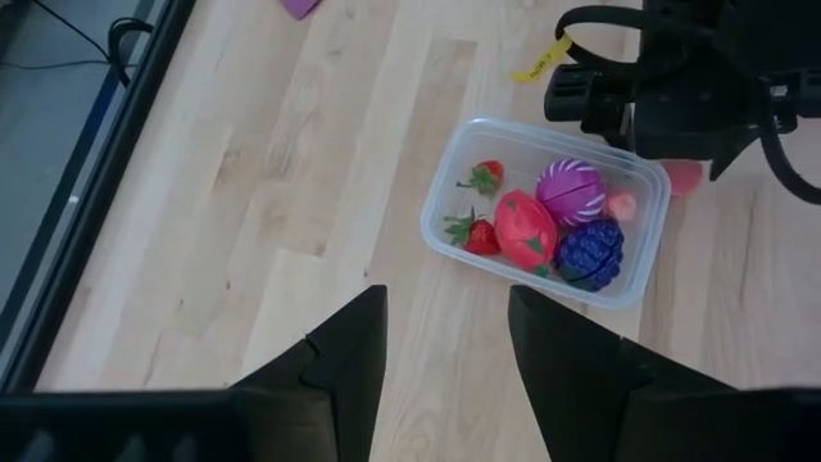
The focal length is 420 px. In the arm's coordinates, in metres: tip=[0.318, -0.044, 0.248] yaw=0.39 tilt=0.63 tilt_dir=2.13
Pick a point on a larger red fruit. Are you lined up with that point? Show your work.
Larger red fruit: at (526, 225)
Spot straight below the gripper: (464, 338)
Offset right in the image ≈ 0.051 m
Offset up in the image ≈ 0.082 m
Image right, in the arm's axes = (cos(yaw), sin(yaw)) = (cos(0.39), sin(0.39)) = (0.925, 0.380)
Image up, in the arm's axes = (-sin(yaw), cos(yaw)) = (-0.380, 0.925)
Move = offset right × image right + offset up × image up = 0.051 × (0.925, 0.380) + 0.082 × (-0.380, 0.925) = (0.016, 0.095) m
Target = tip + move = (0.318, -0.044) + (0.016, 0.095) = (0.334, 0.051) m
Distance to move = √(0.016² + 0.095²) = 0.096 m
Lined up (within 0.02 m)? 0.096 ≥ 0.02, so no
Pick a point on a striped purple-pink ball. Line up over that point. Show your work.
Striped purple-pink ball: at (571, 185)
Spot straight below the gripper: (464, 338)
Offset right in the image ≈ 0.088 m
Offset up in the image ≈ 0.113 m
Image right, in the arm's axes = (cos(yaw), sin(yaw)) = (cos(0.39), sin(0.39)) = (0.925, 0.380)
Image up, in the arm's axes = (-sin(yaw), cos(yaw)) = (-0.380, 0.925)
Move = offset right × image right + offset up × image up = 0.088 × (0.925, 0.380) + 0.113 × (-0.380, 0.925) = (0.038, 0.138) m
Target = tip + move = (0.318, -0.044) + (0.038, 0.138) = (0.356, 0.094) m
Distance to move = √(0.038² + 0.138²) = 0.143 m
Lined up to begin with (within 0.02 m)? 0.143 ≥ 0.02, so no
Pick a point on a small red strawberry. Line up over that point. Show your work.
Small red strawberry: at (471, 231)
Spot straight below the gripper: (464, 338)
Offset right in the image ≈ 0.009 m
Offset up in the image ≈ 0.087 m
Image right, in the arm's axes = (cos(yaw), sin(yaw)) = (cos(0.39), sin(0.39)) = (0.925, 0.380)
Image up, in the arm's axes = (-sin(yaw), cos(yaw)) = (-0.380, 0.925)
Move = offset right × image right + offset up × image up = 0.009 × (0.925, 0.380) + 0.087 × (-0.380, 0.925) = (-0.025, 0.084) m
Target = tip + move = (0.318, -0.044) + (-0.025, 0.084) = (0.293, 0.040) m
Distance to move = √((-0.025)² + 0.084²) = 0.088 m
Lined up to begin with (within 0.02 m)? 0.088 ≥ 0.02, so no
